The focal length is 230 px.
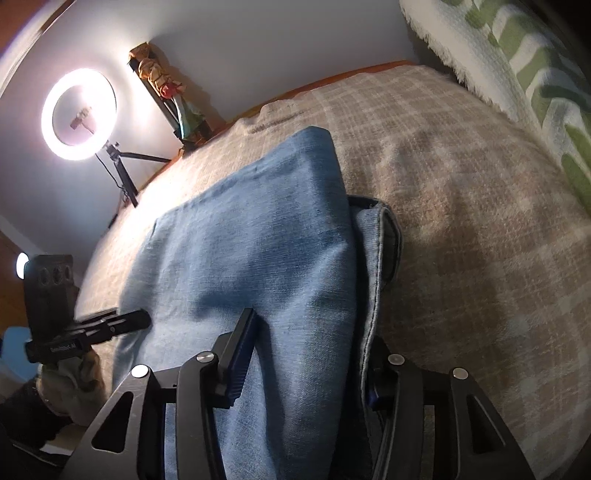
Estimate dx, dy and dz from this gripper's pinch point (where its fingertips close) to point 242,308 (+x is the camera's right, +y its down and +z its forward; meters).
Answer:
(-0.031, -0.004, -0.009)

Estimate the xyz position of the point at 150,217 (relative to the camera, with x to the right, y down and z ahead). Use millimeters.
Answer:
(-282, -64, 374)

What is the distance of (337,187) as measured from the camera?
0.121 metres

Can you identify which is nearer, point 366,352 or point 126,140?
point 366,352

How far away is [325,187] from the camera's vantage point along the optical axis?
12.2cm

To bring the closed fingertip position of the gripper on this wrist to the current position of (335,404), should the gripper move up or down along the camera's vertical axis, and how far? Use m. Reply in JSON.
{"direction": "down", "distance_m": 0.025}

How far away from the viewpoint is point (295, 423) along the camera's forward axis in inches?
2.86

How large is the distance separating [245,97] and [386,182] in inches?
17.36

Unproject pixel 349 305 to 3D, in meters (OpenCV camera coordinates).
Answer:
(0.022, 0.022, 0.088)

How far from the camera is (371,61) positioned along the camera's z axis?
1.129 feet

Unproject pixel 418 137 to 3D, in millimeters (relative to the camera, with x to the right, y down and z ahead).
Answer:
(116, -107, 175)

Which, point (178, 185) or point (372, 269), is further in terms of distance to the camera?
point (178, 185)

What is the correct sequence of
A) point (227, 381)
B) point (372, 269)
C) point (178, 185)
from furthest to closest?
point (178, 185), point (372, 269), point (227, 381)

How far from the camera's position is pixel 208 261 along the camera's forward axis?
0.153 m

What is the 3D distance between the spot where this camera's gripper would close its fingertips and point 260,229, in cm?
5.3

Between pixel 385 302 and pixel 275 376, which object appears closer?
pixel 275 376

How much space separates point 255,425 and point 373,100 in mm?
347

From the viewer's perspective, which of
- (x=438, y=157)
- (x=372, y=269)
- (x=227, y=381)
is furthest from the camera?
(x=438, y=157)

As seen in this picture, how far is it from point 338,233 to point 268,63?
1.571 ft

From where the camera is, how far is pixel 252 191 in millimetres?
155

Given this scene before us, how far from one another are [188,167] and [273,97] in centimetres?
24.5

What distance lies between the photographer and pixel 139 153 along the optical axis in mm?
511

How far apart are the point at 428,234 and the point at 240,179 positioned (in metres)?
0.142

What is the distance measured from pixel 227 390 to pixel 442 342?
10.4 centimetres

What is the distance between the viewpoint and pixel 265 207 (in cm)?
14.0

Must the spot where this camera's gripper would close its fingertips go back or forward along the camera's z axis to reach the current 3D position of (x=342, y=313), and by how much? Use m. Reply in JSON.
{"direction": "back", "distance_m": 0.042}

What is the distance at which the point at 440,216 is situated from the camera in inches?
5.11
